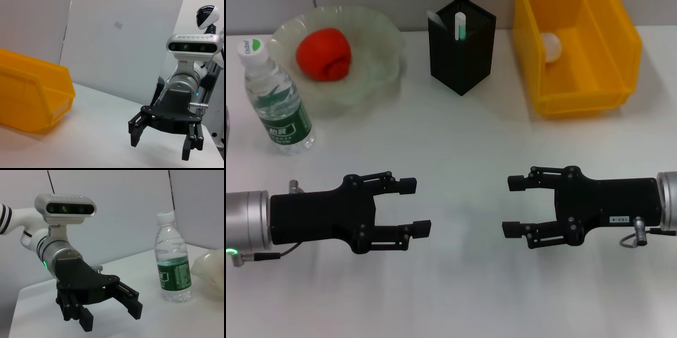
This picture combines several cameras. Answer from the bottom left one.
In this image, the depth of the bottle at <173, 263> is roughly 462 mm.
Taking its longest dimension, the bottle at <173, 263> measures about 179 mm.
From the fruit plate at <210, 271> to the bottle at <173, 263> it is 119 mm.
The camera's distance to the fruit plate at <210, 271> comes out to 526 mm.
